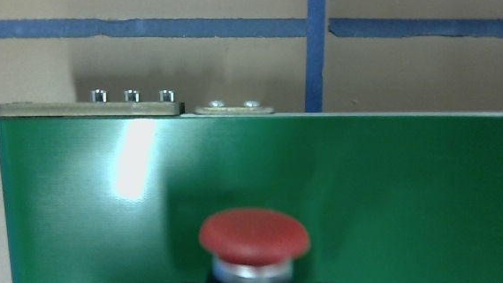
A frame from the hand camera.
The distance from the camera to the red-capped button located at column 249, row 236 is 5.8 in.
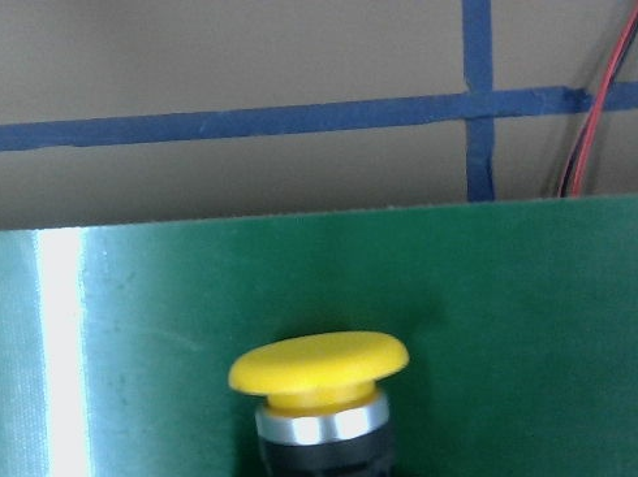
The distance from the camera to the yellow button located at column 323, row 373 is 5.2 in.
